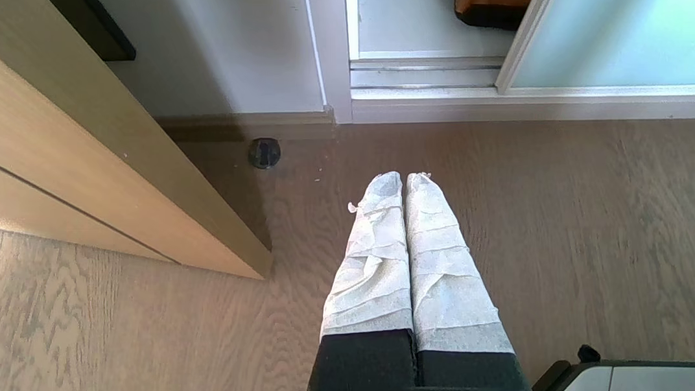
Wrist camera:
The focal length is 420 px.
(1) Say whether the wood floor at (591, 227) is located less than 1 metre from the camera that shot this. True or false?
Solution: true
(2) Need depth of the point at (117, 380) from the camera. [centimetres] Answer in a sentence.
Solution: The camera is separated from the point at (117, 380) by 68 centimetres.
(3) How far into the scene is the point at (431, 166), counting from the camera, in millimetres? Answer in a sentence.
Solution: The camera is separated from the point at (431, 166) by 805 millimetres.
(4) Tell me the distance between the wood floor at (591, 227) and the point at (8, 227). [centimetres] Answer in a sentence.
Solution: The wood floor at (591, 227) and the point at (8, 227) sit about 102 centimetres from each other.
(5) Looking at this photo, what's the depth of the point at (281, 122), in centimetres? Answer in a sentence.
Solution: The point at (281, 122) lies at roughly 79 centimetres from the camera.
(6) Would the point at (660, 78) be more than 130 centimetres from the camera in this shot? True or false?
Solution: false
